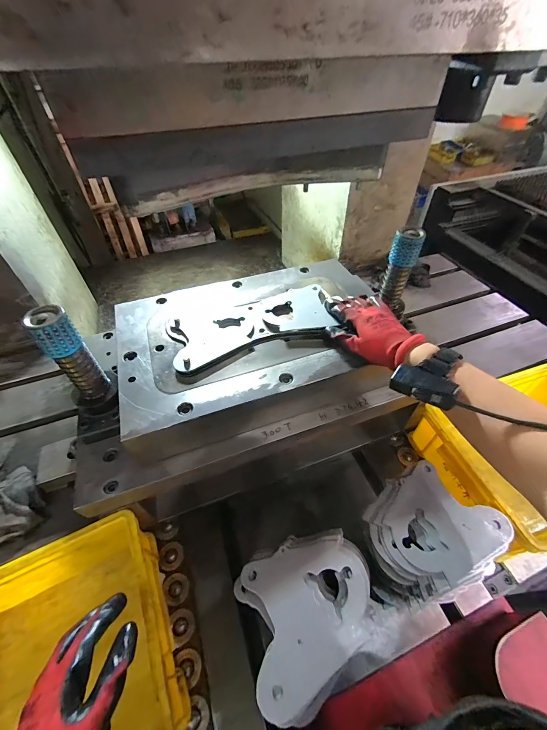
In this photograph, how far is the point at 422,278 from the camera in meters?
1.095

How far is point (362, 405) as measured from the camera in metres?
0.518

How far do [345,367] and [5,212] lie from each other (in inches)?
41.12

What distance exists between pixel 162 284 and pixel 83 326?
0.548 meters

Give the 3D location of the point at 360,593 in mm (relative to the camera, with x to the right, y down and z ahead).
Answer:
(104, 274, 361)

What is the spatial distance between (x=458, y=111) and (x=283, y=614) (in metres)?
0.651

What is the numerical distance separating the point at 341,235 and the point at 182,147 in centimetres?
89.8

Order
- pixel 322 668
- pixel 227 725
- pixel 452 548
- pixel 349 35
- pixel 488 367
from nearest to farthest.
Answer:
pixel 349 35 → pixel 322 668 → pixel 452 548 → pixel 227 725 → pixel 488 367

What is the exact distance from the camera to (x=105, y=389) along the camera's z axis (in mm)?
479

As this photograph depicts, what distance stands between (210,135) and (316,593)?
48.4 cm

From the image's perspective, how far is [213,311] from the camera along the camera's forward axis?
55.2cm

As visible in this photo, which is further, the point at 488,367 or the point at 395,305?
the point at 488,367

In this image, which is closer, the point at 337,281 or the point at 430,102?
the point at 430,102

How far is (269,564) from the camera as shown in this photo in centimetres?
37.4

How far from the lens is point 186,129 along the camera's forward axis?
0.769 ft

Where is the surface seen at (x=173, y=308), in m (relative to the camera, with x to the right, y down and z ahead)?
(-0.189, -0.107, 0.567)

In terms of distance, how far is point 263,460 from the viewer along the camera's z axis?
608 mm

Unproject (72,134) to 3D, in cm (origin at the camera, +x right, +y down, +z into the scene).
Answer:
(-14.4, -16.5, 21.6)

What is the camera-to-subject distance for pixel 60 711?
10.81 inches

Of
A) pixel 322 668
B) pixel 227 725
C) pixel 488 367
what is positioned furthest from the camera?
pixel 488 367

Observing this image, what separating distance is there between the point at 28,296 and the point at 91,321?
17.84 inches

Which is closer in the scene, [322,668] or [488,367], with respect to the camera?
[322,668]

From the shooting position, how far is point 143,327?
536 mm
